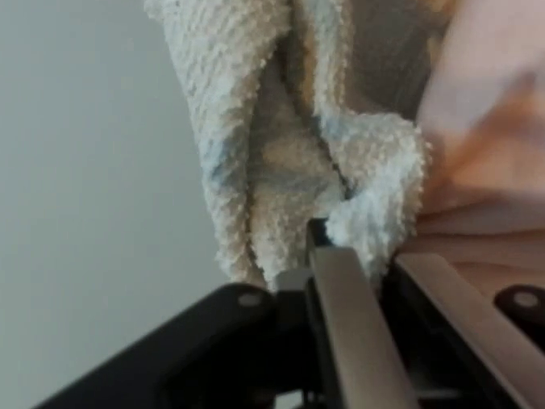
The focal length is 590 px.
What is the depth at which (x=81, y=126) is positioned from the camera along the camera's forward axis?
58.4 cm

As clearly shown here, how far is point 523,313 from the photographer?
0.123 m

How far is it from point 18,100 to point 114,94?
0.098m

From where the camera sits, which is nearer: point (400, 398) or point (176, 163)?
point (400, 398)

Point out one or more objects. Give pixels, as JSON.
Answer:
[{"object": "cream towel", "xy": [229, 44]}]

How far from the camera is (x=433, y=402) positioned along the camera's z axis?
0.315 ft

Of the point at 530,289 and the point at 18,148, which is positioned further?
the point at 18,148

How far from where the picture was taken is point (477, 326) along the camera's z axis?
0.109 meters

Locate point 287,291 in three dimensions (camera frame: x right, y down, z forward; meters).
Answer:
(0.003, 0.019, 0.130)

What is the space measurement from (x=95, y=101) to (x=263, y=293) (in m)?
0.519

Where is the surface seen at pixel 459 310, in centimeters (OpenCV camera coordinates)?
(3.6, 2.0, 11.7)

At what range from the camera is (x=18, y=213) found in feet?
1.819

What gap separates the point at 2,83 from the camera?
1.927ft

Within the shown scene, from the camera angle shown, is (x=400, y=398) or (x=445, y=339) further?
(x=445, y=339)

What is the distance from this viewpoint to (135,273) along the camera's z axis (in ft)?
1.813

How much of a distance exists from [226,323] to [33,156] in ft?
1.702

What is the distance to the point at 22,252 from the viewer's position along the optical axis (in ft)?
1.792

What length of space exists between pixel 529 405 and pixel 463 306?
0.105ft
